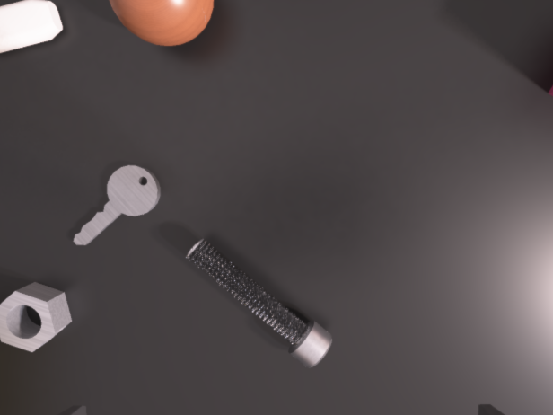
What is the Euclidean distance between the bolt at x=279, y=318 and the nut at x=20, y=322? 0.12 m.
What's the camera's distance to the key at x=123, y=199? 0.20 m.
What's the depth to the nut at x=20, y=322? 0.21 m.
